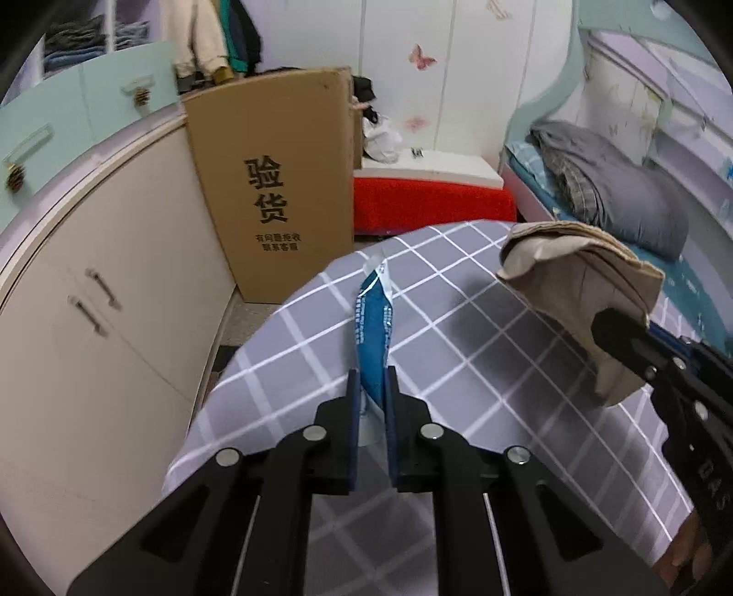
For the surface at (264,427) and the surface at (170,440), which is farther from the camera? the surface at (170,440)
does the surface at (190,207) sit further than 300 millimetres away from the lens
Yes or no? yes
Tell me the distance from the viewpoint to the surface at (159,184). approx. 520 millimetres
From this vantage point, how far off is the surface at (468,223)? approx. 261 millimetres
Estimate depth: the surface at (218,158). approx. 633 millimetres
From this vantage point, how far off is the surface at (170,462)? approx. 557 millimetres
